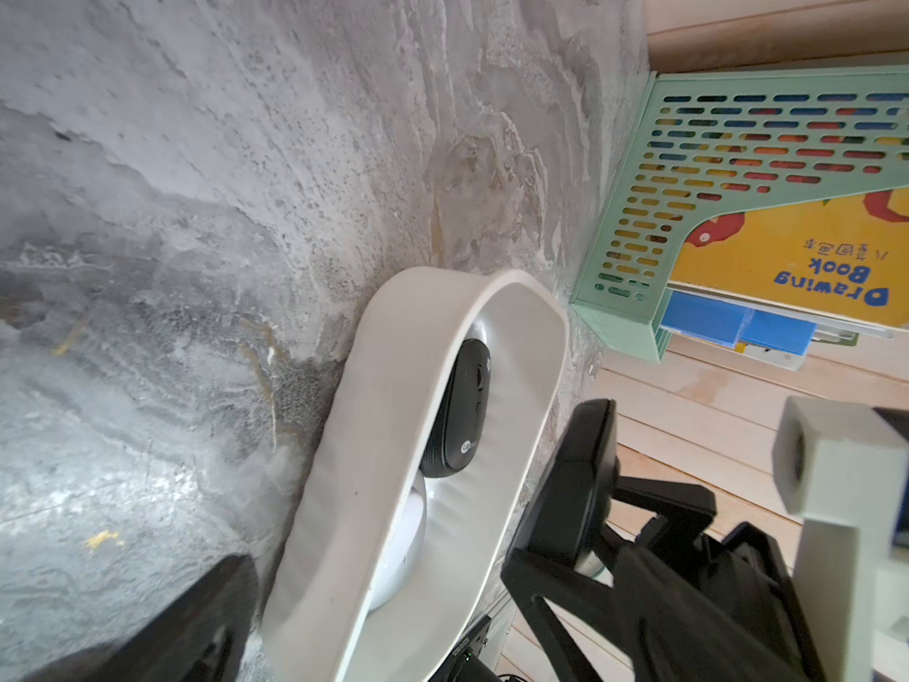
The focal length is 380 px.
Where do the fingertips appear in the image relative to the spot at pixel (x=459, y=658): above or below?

above

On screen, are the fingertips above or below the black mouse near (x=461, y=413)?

below

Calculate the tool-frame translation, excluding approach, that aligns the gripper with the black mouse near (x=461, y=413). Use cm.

right 1.8 centimetres, then down 6.1 centimetres

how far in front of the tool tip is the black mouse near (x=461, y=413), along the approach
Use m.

0.144 metres

